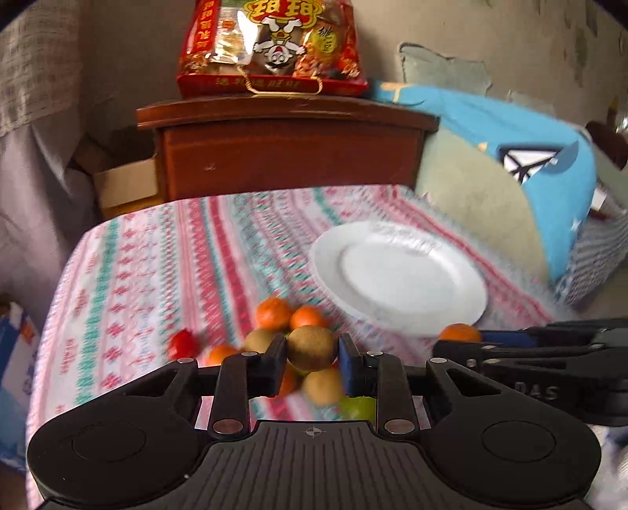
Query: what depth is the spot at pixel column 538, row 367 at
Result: 9.1cm
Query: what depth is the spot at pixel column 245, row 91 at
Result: 51.8cm
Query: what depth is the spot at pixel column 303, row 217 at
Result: 41.2cm
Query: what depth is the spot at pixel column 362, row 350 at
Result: 23.6cm
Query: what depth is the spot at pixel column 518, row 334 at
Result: 15.9cm
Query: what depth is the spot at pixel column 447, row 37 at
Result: 69.9cm
